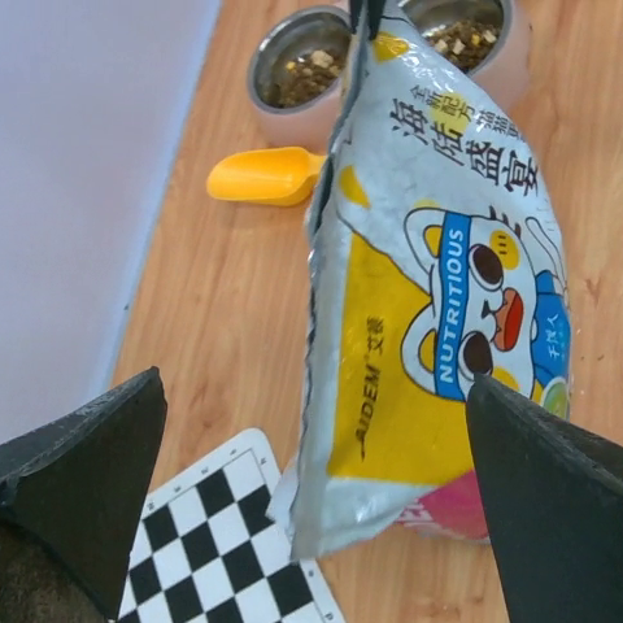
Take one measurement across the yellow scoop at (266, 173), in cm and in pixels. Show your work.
Actual span ≈ 6.0 cm
Endpoints: (266, 149), (266, 204)
Span in the image = 204 - 149 = 55 px
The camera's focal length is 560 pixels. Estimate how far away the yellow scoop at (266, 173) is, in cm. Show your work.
Distance from the camera = focal length * actual span / span in the image = 560 * 6.0 / 55 = 61.1 cm
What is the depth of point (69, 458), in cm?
9.1
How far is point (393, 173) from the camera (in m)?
0.281
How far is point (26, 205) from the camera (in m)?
0.577
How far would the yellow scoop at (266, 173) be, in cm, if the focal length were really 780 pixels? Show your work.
Distance from the camera = focal length * actual span / span in the image = 780 * 6.0 / 55 = 85.1 cm
